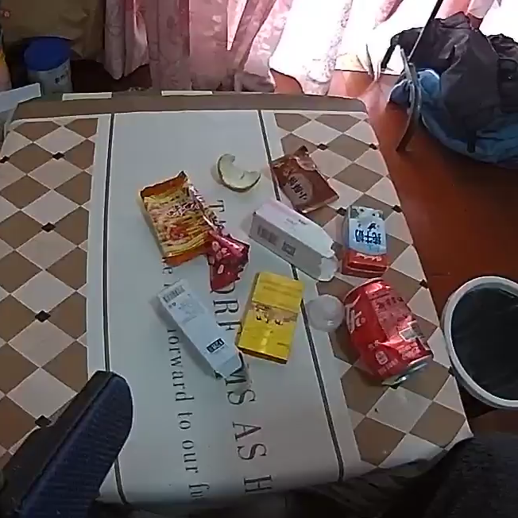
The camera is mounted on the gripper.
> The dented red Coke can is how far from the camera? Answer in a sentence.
Its depth is about 48.1 centimeters.
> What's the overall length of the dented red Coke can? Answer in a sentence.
It measures roughly 10.8 centimeters.
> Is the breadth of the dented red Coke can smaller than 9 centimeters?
yes
